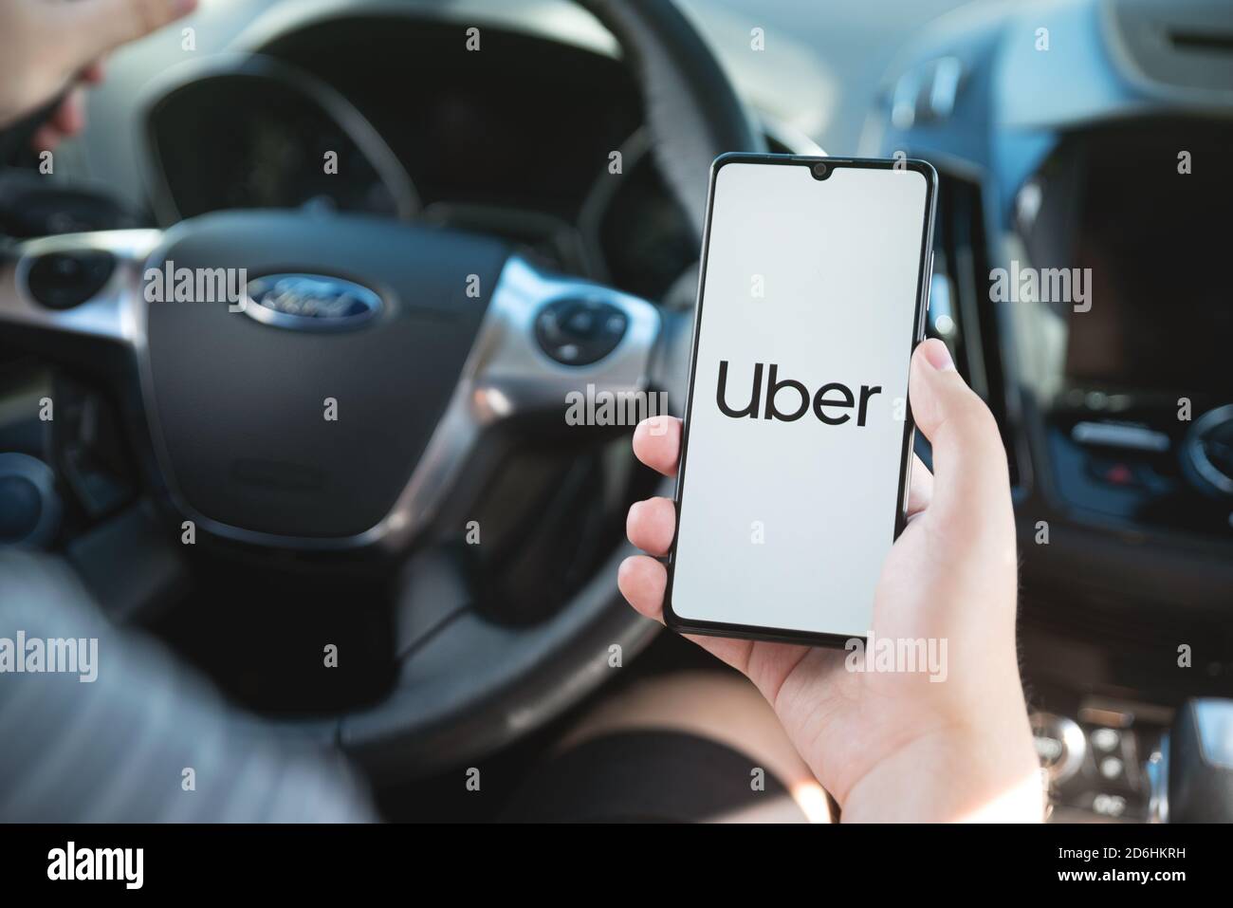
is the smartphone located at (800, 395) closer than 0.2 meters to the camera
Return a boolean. false
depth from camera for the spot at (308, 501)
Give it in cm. 61.6 centimeters
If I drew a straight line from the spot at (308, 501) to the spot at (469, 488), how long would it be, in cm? 5.7 centimeters
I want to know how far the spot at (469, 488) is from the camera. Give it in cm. 62.6 centimeters
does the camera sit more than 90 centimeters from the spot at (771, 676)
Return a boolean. false
